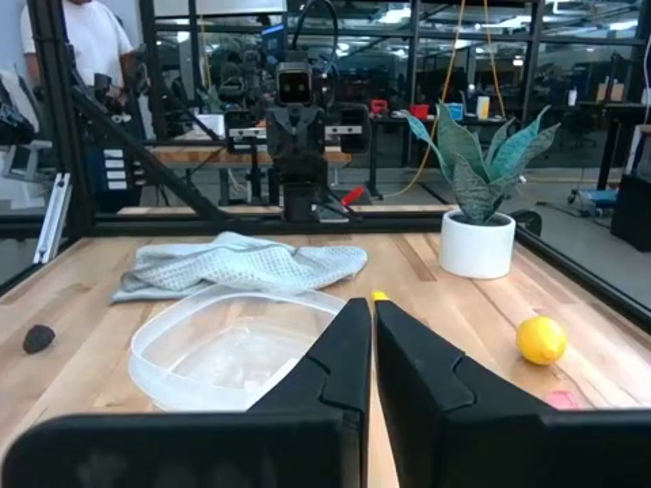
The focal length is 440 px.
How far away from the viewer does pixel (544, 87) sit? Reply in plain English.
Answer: Close to 4220 mm.
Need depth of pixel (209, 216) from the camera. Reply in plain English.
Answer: Roughly 770 mm from the viewpoint.
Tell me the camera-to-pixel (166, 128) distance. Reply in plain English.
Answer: 2087 mm.
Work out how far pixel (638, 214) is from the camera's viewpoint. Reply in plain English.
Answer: Roughly 3169 mm from the viewpoint.
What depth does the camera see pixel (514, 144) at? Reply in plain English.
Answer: Close to 580 mm.
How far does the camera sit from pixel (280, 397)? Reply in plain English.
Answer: It's 62 mm away.
